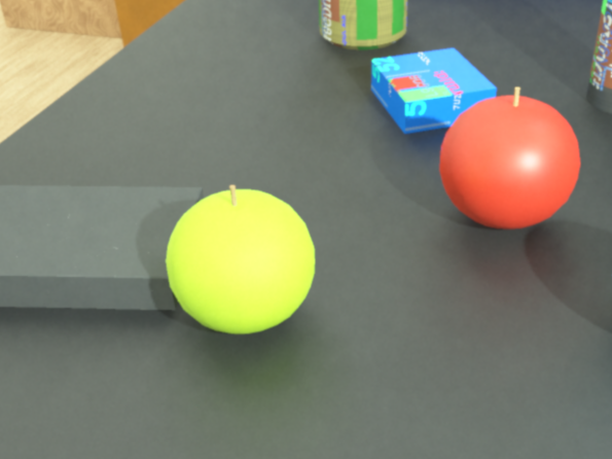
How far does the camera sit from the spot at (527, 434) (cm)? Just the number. 33.5
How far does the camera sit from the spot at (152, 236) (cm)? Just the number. 43.1
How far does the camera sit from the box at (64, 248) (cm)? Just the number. 42.5
